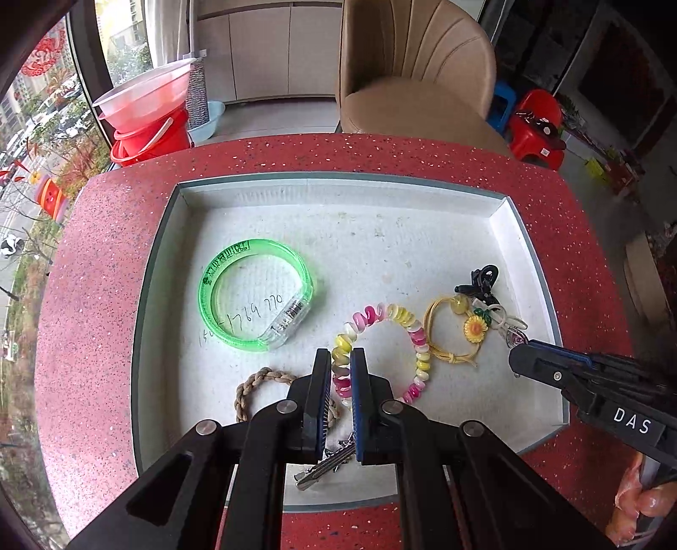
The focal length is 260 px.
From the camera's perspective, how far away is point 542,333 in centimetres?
16.6

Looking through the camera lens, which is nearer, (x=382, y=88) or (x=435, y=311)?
(x=435, y=311)

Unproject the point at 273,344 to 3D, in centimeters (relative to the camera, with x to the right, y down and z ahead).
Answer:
(-4.1, 3.3, 15.1)

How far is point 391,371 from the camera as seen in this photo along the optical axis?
0.159 meters

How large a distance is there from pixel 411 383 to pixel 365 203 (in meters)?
0.143

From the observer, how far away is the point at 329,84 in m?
1.103

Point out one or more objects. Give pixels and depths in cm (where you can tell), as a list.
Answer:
- pink-and-yellow bead bracelet [391,316]
- grey tray [152,297]: 13.7 cm

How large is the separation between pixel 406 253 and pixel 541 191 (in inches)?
11.31

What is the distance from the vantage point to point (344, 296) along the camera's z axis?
0.176 meters

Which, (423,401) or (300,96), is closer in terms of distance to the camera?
(423,401)

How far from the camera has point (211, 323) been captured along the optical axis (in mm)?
143

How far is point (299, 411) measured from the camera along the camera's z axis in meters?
0.079

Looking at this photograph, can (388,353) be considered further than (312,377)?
Yes

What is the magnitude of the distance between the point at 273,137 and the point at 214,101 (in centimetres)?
126.5

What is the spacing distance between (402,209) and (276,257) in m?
0.113

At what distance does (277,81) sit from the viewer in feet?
3.394

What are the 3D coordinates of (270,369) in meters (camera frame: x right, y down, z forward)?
(-0.042, 0.048, 0.146)

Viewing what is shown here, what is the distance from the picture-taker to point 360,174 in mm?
183
